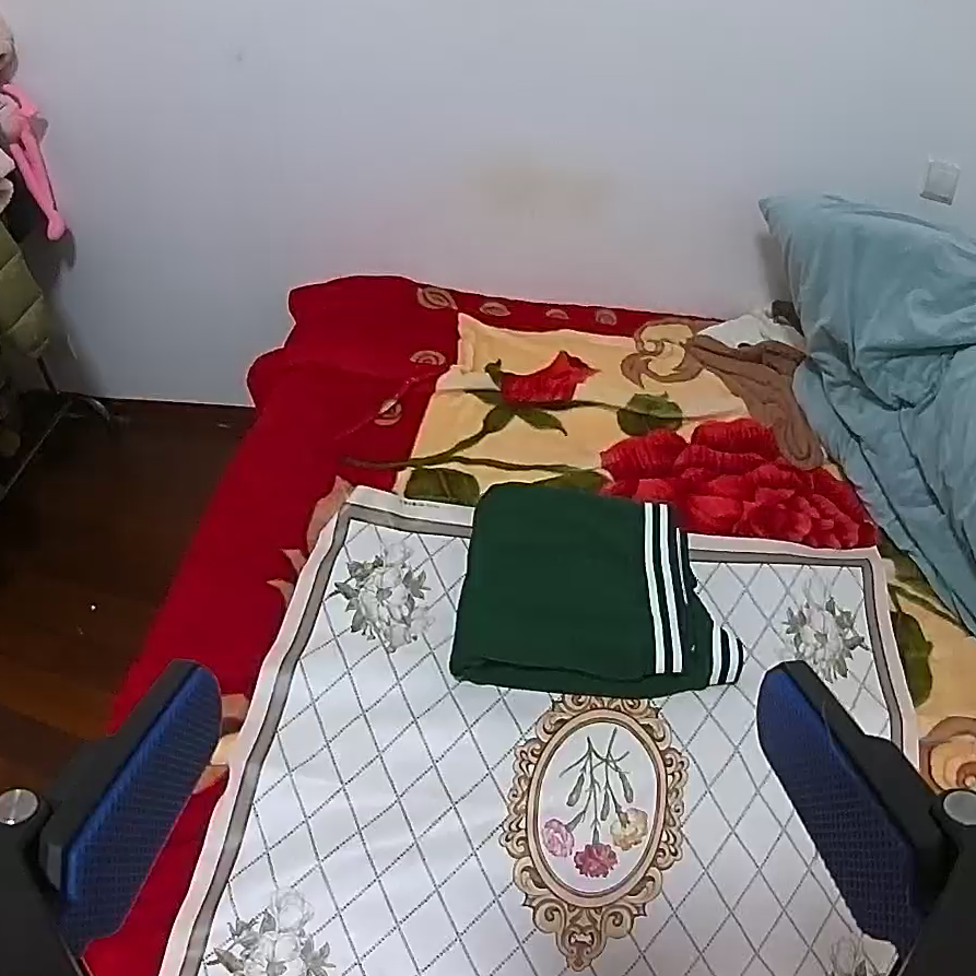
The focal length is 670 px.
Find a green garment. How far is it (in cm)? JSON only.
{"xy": [580, 603], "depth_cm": 82.9}
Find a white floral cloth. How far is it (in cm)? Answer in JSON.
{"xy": [567, 832], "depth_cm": 66.1}
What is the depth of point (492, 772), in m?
0.716
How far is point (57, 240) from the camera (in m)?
1.428
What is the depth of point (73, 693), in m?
1.206
